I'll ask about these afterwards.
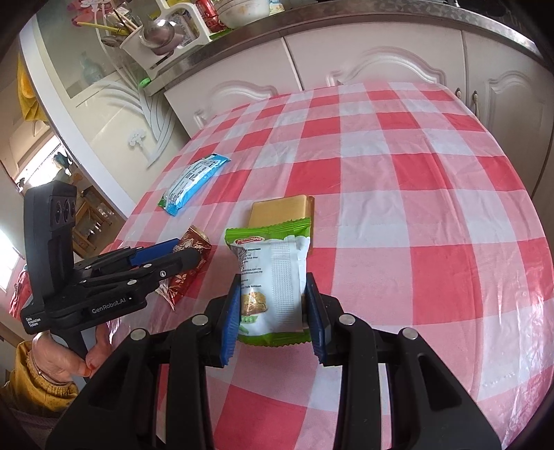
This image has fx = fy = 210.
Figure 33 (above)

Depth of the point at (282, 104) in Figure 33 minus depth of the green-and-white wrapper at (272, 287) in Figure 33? 287 millimeters
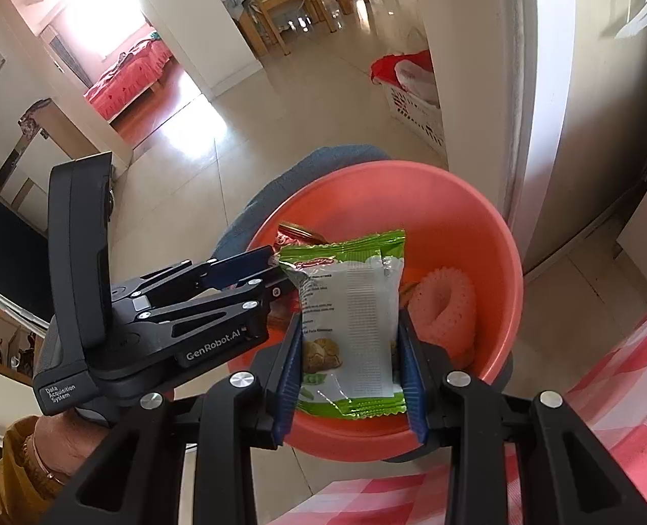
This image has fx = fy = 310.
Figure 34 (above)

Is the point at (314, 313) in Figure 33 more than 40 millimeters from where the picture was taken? Yes
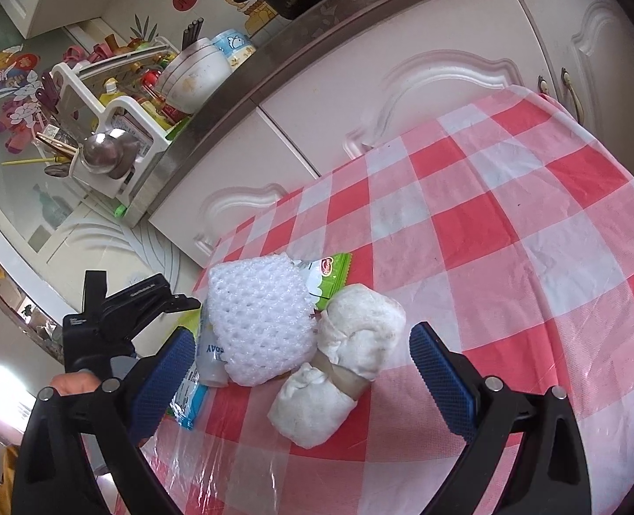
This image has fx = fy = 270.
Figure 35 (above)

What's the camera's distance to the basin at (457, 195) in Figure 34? 211 millimeters
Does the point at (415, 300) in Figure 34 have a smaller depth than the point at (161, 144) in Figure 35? Yes
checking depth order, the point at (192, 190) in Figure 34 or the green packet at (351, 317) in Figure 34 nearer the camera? The green packet at (351, 317) in Figure 34
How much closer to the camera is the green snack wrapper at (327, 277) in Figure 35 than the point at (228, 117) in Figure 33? 245 millimeters
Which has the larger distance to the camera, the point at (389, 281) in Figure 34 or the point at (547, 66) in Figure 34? The point at (547, 66) in Figure 34
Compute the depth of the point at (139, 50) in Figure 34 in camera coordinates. 2502 millimeters
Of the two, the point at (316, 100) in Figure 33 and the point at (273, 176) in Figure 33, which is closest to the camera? The point at (273, 176) in Figure 33
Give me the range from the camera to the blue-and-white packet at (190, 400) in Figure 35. 220 millimeters
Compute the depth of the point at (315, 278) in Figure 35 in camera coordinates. 212 millimeters
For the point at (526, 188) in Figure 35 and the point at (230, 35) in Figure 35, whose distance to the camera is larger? The point at (230, 35) in Figure 35
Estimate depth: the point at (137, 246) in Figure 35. 567 millimeters
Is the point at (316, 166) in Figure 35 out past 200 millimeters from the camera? Yes
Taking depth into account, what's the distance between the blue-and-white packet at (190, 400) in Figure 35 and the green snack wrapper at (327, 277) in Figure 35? 186 millimeters
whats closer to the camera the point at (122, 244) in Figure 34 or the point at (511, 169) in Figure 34 The point at (511, 169) in Figure 34
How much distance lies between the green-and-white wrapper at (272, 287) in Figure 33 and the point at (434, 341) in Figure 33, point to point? 104 millimeters
